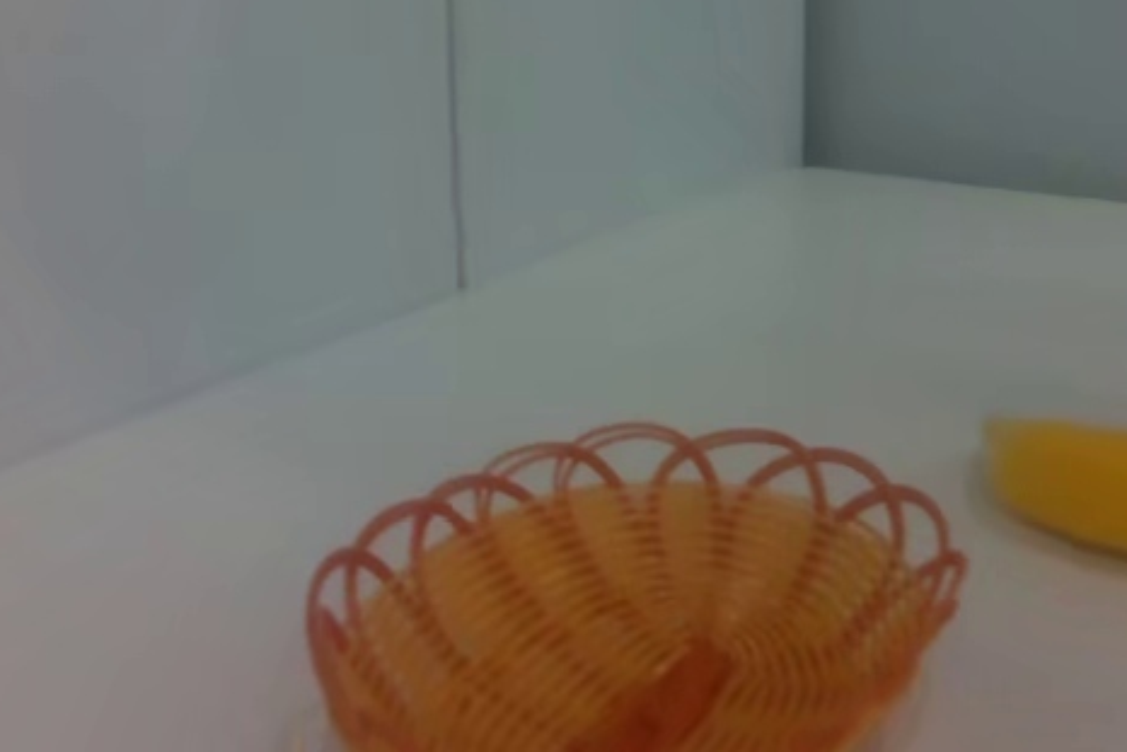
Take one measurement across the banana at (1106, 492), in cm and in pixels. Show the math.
Physical span: about 3.6 cm
Opposite edges: (1100, 547), (1114, 430)
Span in the image = sqrt((1114 - 1100)^2 + (547 - 430)^2) = 118 px
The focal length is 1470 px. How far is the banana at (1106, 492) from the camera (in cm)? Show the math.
Distance = focal length * physical span / span in the image = 1470 * 3.6 / 118 = 44.8 cm
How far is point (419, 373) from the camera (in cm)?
62.8
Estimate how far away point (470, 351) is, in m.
0.653
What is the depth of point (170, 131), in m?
0.574
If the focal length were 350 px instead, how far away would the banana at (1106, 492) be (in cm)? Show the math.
Distance = focal length * physical span / span in the image = 350 * 3.6 / 118 = 10.7 cm
